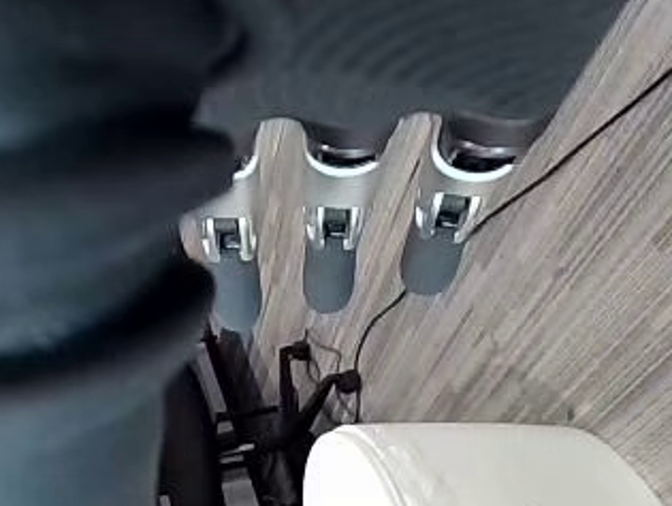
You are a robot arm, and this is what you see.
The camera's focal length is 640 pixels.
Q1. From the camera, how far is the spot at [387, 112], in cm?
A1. Somewhere near 8.3cm.

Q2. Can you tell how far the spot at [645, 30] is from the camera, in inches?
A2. I'd estimate 34.0in.

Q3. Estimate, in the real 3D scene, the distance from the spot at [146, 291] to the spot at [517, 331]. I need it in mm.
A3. Just about 1111mm.

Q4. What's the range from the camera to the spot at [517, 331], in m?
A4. 1.114m.

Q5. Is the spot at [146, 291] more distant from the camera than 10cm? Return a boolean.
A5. False

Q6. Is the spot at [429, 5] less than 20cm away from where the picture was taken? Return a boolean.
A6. True

